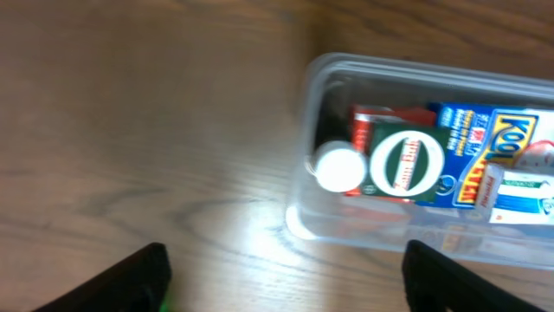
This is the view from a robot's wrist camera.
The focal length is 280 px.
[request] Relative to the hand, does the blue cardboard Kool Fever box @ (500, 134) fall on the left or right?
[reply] right
